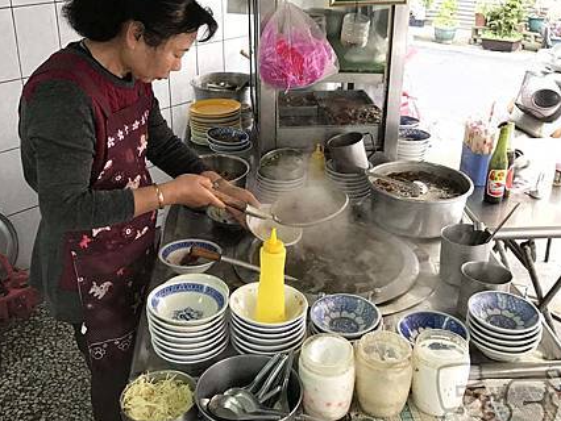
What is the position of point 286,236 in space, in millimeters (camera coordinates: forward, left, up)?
(2259, -21, -92)

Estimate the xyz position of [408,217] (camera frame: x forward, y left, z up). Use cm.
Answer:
(234, -48, -3)

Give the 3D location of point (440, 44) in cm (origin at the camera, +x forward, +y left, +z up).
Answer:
(1045, -270, 281)

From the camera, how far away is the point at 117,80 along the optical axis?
6.42 ft

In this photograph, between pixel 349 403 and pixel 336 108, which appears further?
pixel 336 108

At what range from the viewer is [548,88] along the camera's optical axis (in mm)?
4305

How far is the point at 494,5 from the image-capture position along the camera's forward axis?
32.6ft

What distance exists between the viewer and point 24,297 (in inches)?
147

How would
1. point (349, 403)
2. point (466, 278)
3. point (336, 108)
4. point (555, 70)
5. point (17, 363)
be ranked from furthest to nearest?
point (555, 70) > point (17, 363) > point (336, 108) > point (466, 278) > point (349, 403)

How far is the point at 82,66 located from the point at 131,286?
31.3 inches

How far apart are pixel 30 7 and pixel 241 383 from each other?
2.87 metres

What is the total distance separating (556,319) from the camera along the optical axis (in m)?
3.93

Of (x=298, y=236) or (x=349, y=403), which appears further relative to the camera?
(x=298, y=236)

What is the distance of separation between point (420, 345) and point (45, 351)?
100 inches

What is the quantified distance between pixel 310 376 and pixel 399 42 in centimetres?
160

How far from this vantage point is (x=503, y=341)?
1.71 meters

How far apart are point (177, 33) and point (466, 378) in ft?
4.10

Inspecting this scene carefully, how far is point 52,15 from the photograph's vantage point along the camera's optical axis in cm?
369

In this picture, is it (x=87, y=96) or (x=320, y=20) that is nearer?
(x=87, y=96)

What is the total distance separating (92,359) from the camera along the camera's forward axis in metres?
2.23

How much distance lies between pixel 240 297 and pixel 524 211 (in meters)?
1.52

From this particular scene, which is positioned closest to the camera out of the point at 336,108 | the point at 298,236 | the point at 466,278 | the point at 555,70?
the point at 466,278

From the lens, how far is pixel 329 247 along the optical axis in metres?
2.30
